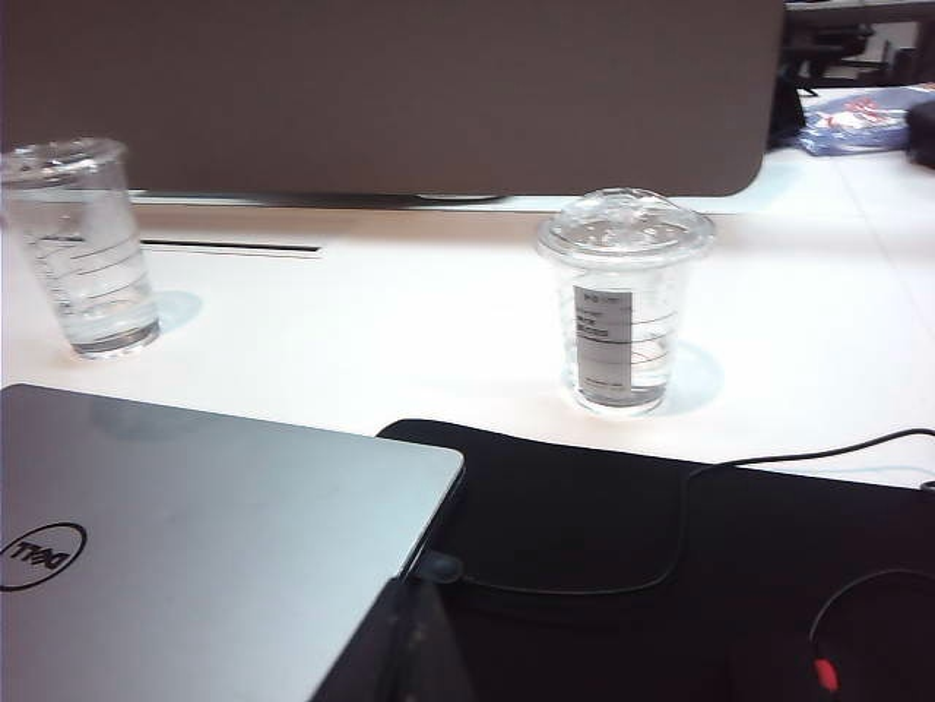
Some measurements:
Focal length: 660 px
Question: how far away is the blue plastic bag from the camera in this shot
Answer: Estimated at 33.9 in.

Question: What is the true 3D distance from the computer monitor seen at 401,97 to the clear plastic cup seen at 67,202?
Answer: Around 13.7 in, point to point.

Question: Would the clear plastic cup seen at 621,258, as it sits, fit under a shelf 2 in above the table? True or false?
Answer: false

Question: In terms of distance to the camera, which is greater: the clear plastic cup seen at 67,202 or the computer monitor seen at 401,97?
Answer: The computer monitor is the farther one.

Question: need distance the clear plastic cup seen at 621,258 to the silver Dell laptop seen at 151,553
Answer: I'd say 10.0 in.

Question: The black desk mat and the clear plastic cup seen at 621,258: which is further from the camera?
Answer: Farther: the clear plastic cup

